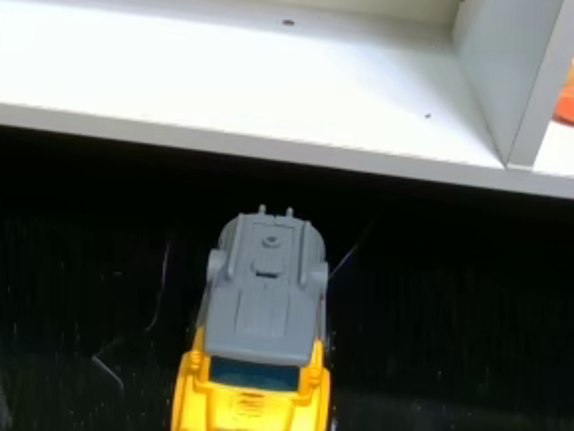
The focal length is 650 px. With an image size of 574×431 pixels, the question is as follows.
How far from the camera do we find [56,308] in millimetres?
321

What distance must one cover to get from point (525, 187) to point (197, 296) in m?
0.17

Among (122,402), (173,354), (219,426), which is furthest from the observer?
(173,354)

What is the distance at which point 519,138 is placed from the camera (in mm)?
295

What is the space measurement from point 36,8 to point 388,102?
223 millimetres

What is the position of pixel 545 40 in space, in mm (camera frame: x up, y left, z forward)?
(75, -112, 280)

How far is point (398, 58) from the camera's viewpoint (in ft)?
1.30

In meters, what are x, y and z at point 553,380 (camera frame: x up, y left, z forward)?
(-0.082, -0.133, 0.322)

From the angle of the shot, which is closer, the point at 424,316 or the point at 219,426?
the point at 219,426

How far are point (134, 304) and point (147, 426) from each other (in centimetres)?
7.5

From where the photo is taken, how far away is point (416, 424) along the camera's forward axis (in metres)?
0.29

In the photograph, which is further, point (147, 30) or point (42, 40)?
point (147, 30)

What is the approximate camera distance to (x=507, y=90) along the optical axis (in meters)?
0.31

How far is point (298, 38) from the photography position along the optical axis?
0.40 meters

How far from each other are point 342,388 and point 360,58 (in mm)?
197

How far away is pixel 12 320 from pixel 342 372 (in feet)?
0.53

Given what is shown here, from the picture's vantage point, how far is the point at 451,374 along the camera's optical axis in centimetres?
31.6

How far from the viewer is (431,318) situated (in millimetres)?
348

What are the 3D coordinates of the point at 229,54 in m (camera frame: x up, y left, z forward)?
(0.092, 0.033, 0.369)

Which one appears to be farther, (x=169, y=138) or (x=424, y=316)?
(x=424, y=316)

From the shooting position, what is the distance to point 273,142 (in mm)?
298

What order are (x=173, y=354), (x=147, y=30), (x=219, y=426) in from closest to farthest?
(x=219, y=426), (x=173, y=354), (x=147, y=30)

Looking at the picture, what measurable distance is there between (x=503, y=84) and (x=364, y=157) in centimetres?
8.4
